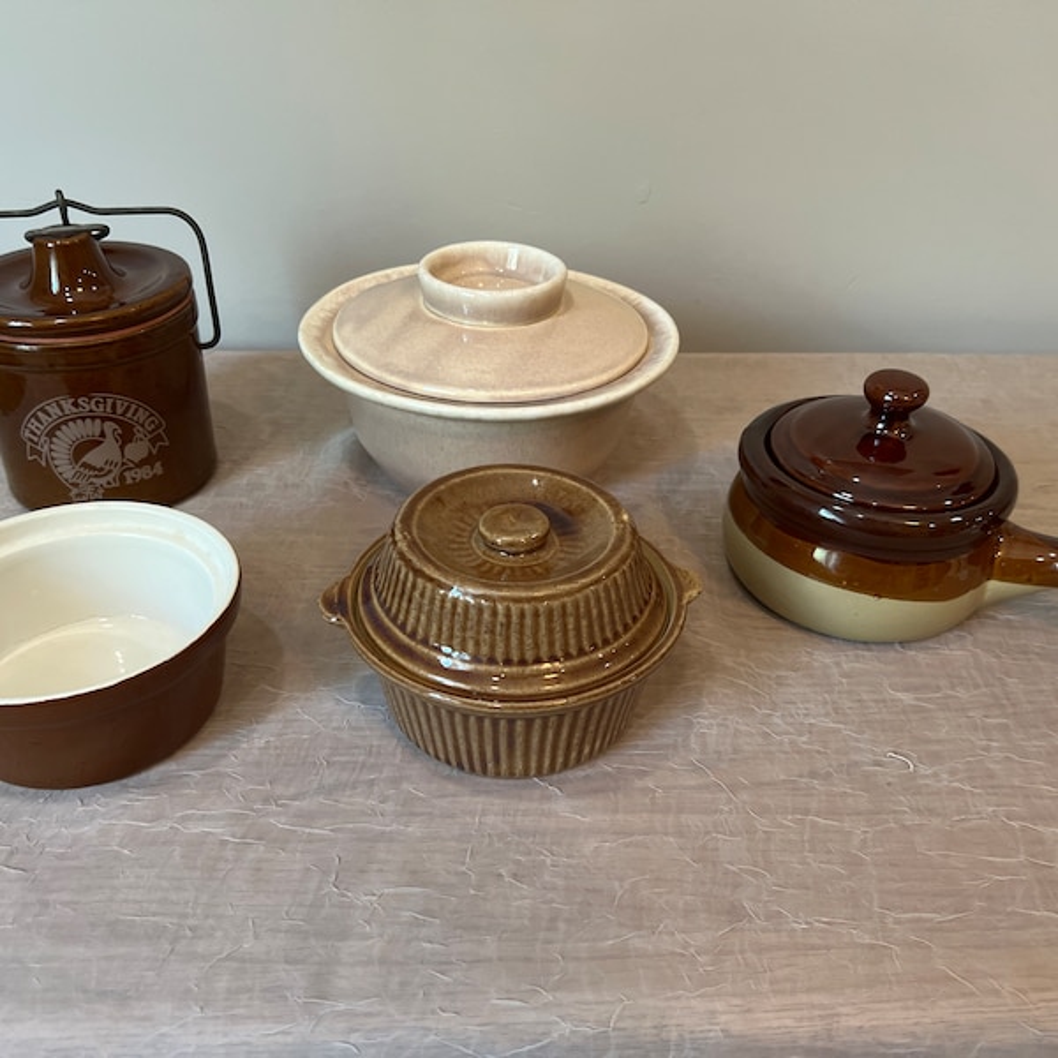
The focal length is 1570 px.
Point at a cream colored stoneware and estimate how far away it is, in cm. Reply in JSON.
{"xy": [485, 358], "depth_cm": 79.2}
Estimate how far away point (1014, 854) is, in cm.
66.4
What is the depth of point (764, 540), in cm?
76.9
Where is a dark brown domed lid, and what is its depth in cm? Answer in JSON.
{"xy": [875, 471], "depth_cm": 72.9}
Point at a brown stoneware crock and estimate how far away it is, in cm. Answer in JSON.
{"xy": [512, 618], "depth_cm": 64.9}
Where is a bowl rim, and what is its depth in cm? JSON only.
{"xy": [461, 409], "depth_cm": 76.9}
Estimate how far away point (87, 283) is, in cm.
77.3
